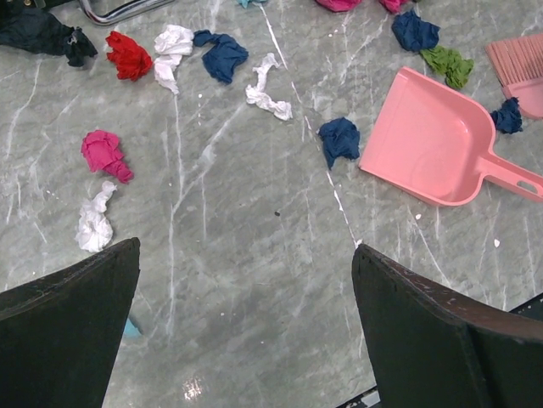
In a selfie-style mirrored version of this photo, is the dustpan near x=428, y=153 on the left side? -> yes
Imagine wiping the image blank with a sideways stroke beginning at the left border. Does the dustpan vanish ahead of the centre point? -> no
